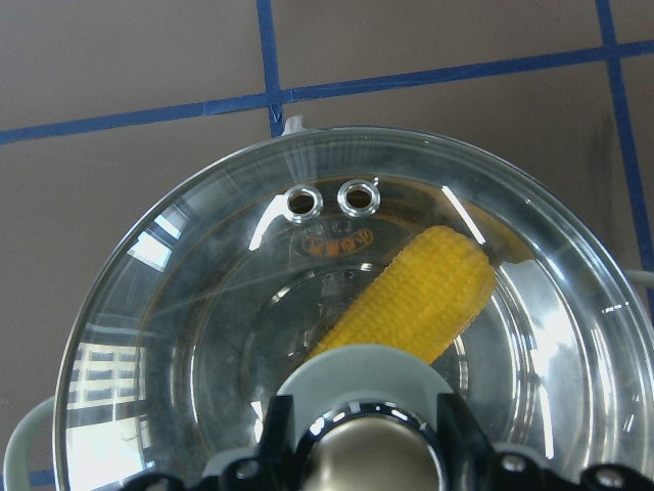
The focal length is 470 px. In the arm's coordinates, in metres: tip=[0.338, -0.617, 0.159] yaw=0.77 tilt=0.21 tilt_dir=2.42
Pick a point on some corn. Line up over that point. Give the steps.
Corn: pixel (436, 283)
Where the gripper would land: (365, 420)
Error right in the image: about 0.039 m
Error up in the image: about 0.047 m
Image right, in the arm's axes = (cos(yaw), sin(yaw)) = (cos(0.77), sin(0.77)) = (0.718, 0.696)
Image up, in the arm's axes = (-sin(yaw), cos(yaw)) = (-0.696, 0.718)
Move = error right * image right + error up * image up = 0.039 * (0.718, 0.696) + 0.047 * (-0.696, 0.718) = (-0.005, 0.061) m
New position = tip + move = (0.338, -0.617) + (-0.005, 0.061) = (0.333, -0.556) m
Length of the move = sqrt((-0.005)^2 + 0.061^2) = 0.061 m
Lined up before moving (within 0.02 m)? 0.061 >= 0.02, so no
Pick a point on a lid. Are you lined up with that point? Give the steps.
Lid: pixel (212, 299)
Where the gripper would land: (365, 420)
Error right in the image: about -0.078 m
Error up in the image: about 0.041 m
Image right, in the arm's axes = (cos(yaw), sin(yaw)) = (cos(0.77), sin(0.77)) = (0.718, 0.696)
Image up, in the arm's axes = (-sin(yaw), cos(yaw)) = (-0.696, 0.718)
Move = error right * image right + error up * image up = -0.078 * (0.718, 0.696) + 0.041 * (-0.696, 0.718) = (-0.085, -0.025) m
New position = tip + move = (0.338, -0.617) + (-0.085, -0.025) = (0.253, -0.642) m
Length of the move = sqrt((-0.085)^2 + (-0.025)^2) = 0.089 m
Lined up (within 0.02 m)? 0.089 >= 0.02, so no
